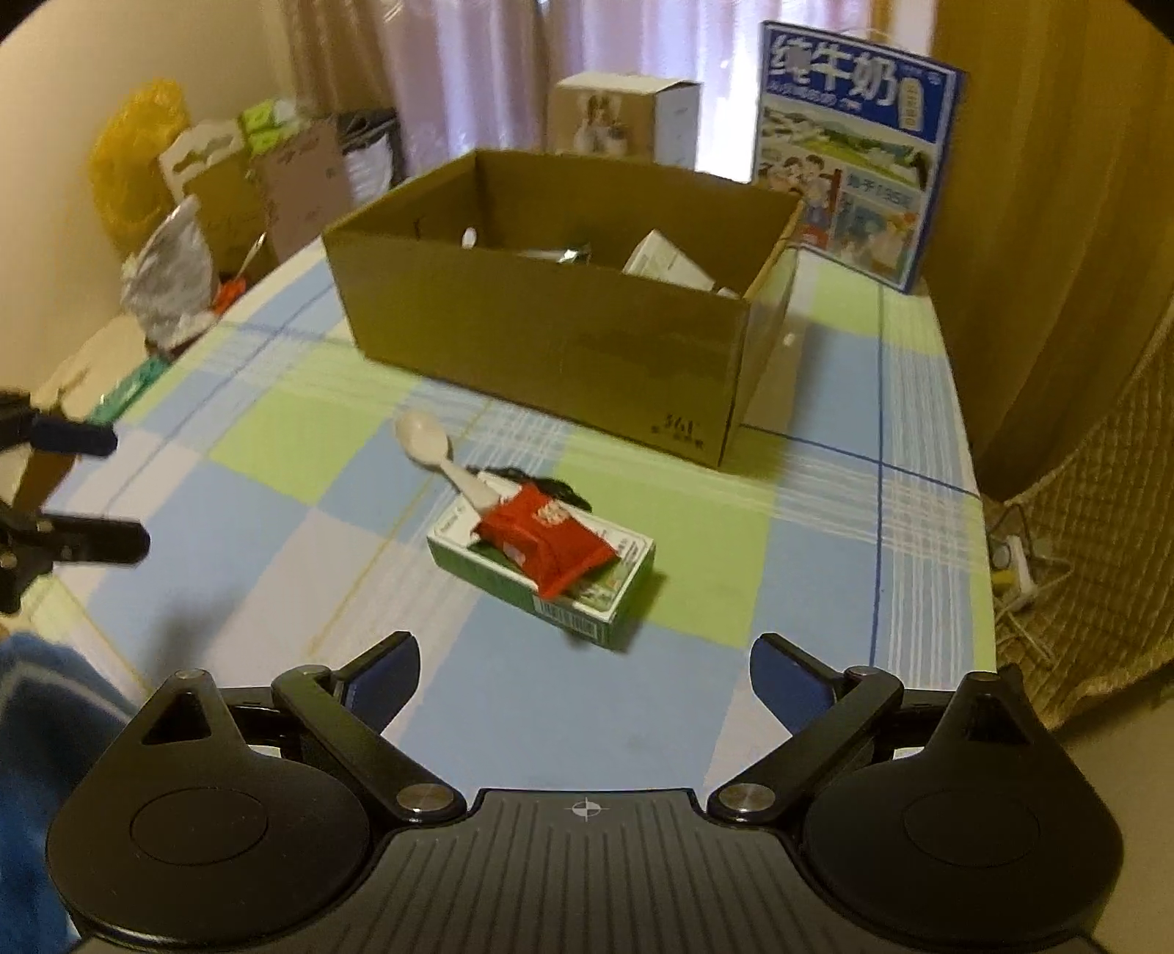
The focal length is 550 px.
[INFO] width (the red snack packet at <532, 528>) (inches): 1.5
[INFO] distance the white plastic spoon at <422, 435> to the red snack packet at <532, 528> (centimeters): 15.6
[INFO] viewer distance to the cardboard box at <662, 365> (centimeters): 31.5
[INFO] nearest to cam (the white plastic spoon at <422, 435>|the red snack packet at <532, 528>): red snack packet
